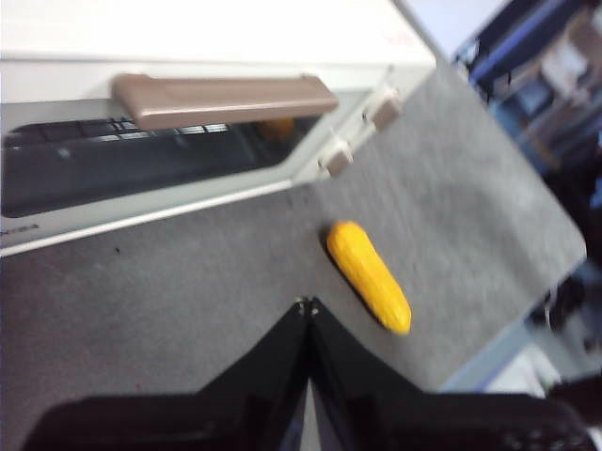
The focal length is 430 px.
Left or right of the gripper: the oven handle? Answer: Pretty sure it's left.
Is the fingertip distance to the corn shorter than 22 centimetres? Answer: no
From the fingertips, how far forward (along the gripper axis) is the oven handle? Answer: 12.5 centimetres forward.
